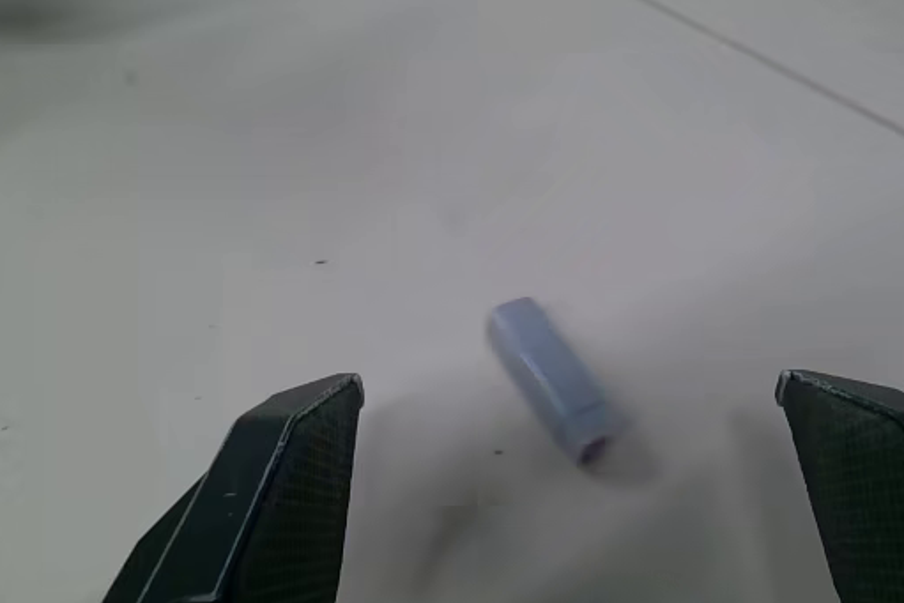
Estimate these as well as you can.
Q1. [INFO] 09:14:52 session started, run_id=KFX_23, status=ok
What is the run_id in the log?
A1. KFX_23

Q2. Set the gripper width for the object @ (552, 384): how wide is it? Give it in centimeters.
A2. 1.2

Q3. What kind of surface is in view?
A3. A smooth, whitish surface with small specks

Q4. Please tell me the depth of the object @ (552, 384) as seen from the camera. Give it in centimeters.
A4. 12.2

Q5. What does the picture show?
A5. A small, blurry blue-grey oblong object lies on a pale surface between two dark gripper fingers.

